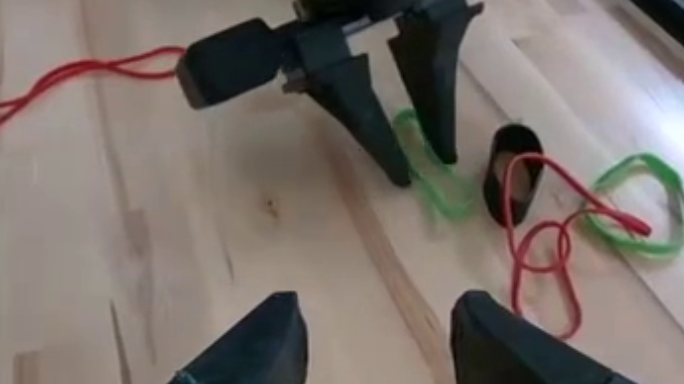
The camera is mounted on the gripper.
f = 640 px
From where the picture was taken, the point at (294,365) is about 3.6 inches away.
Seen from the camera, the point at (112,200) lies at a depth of 12.8 inches.
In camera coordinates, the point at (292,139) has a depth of 14.0 inches.
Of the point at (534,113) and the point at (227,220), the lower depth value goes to the point at (227,220).
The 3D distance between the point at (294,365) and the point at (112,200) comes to 10.2 inches.
